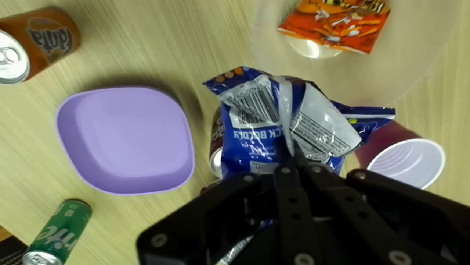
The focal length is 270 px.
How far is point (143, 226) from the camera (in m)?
0.52
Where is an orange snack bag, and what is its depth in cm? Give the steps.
Location: (342, 23)
Endpoints: (278, 27), (382, 27)
Apparent size = 382 - 278 = 104 px
Actual size: about 11.4 cm
Depth = focal length * actual size / apparent size = 270 * 11.4 / 104 = 29.6 cm
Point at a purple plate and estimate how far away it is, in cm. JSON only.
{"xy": [123, 127], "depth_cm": 40.4}
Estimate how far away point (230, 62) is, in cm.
36.2
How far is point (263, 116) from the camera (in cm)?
15.3
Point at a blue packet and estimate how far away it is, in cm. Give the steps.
Location: (278, 108)
Endpoints: (223, 122), (394, 116)
Apparent size = sqrt((394 - 223)^2 + (122 - 116)^2) = 171 px
Actual size: about 10.5 cm
Depth = focal length * actual size / apparent size = 270 * 10.5 / 171 = 16.6 cm
